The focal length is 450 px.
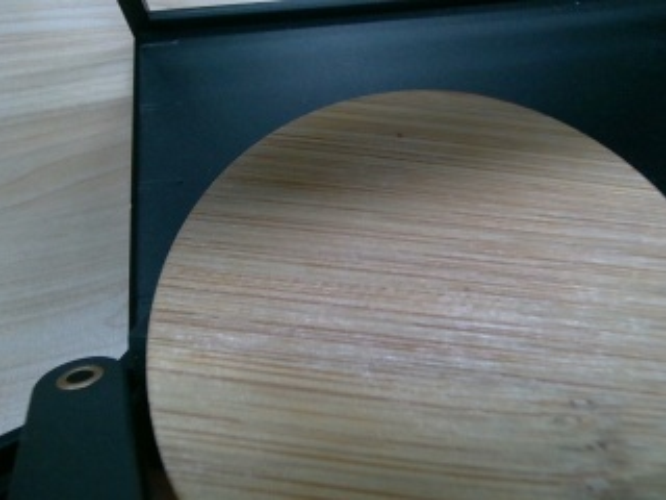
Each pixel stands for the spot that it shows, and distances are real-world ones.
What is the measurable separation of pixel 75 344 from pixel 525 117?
158 mm

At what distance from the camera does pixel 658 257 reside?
0.216ft

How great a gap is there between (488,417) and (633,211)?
0.132 feet

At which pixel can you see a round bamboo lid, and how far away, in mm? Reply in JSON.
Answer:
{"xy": [448, 303], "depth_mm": 66}

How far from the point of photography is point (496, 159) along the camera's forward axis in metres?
0.073

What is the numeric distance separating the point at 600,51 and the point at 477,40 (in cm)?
6.1

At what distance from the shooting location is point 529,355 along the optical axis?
0.206ft

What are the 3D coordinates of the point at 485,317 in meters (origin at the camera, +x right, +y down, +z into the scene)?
(0.022, 0.010, 0.065)

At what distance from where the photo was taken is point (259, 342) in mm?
66

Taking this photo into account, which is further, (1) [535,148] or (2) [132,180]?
(2) [132,180]

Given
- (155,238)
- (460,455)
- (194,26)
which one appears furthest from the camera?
(194,26)

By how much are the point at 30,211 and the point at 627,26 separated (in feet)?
0.949

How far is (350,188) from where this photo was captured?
0.242 feet

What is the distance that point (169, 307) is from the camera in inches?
2.73

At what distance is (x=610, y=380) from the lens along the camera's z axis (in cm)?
6.1

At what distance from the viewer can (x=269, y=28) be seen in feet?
0.714

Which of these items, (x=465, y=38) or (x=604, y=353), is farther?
(x=465, y=38)

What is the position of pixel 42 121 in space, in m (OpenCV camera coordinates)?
(-0.127, -0.056, 0.204)
